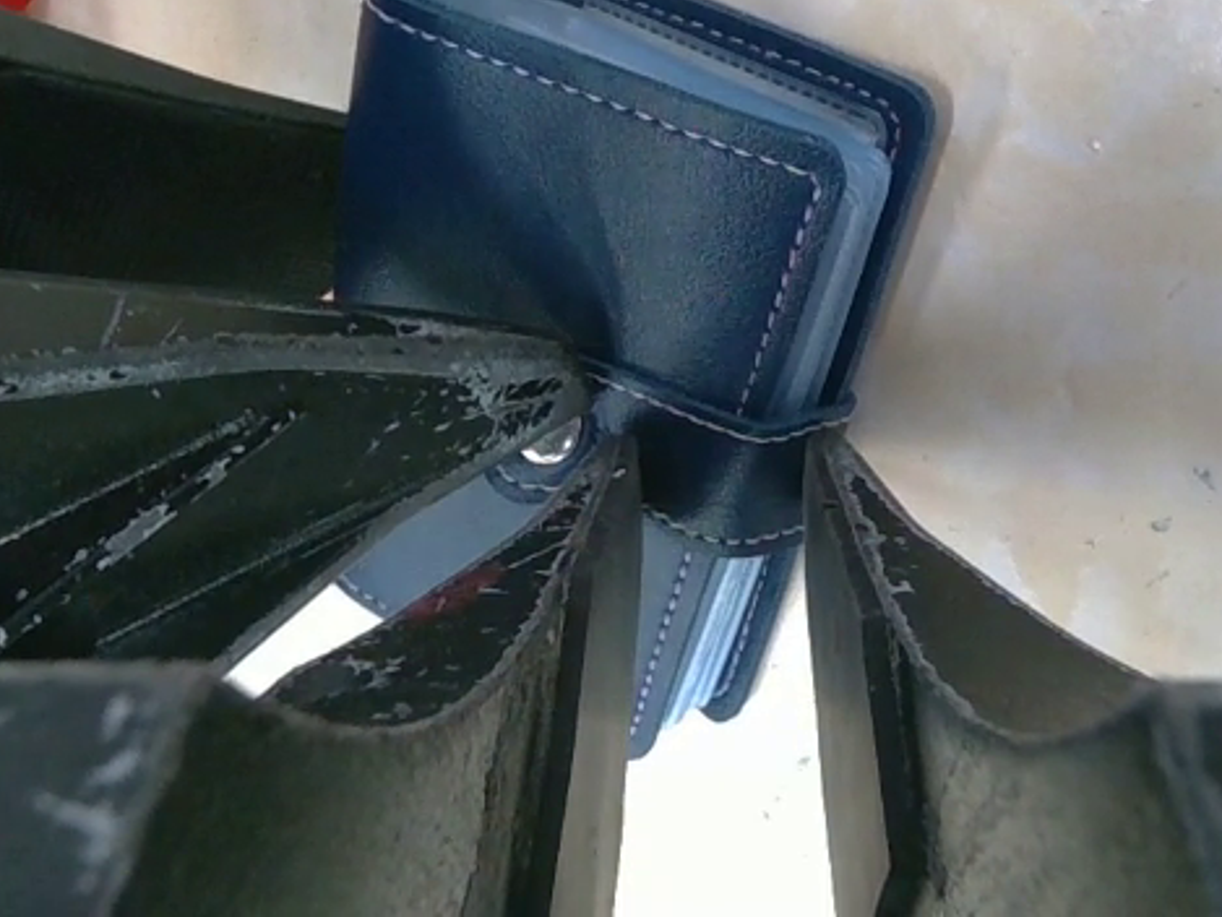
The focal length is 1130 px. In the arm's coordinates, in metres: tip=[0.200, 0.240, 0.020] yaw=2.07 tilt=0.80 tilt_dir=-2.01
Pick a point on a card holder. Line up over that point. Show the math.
Card holder: pixel (637, 168)
Where the gripper would land: (726, 454)
Error right in the picture: about -0.006 m
Error up in the picture: about 0.039 m
Picture right, in the arm's axes = (cos(yaw), sin(yaw)) = (cos(2.07), sin(2.07)) = (-0.479, 0.878)
Picture up, in the arm's axes = (-sin(yaw), cos(yaw)) = (-0.878, -0.479)
Move = error right * picture right + error up * picture up = -0.006 * (-0.479, 0.878) + 0.039 * (-0.878, -0.479) = (-0.031, -0.024) m
New position = tip + move = (0.200, 0.240) + (-0.031, -0.024) = (0.169, 0.216) m
Distance to move = sqrt((-0.031)^2 + (-0.024)^2) = 0.039 m
Already lined up (within 0.02 m)? 0.039 >= 0.02, so no
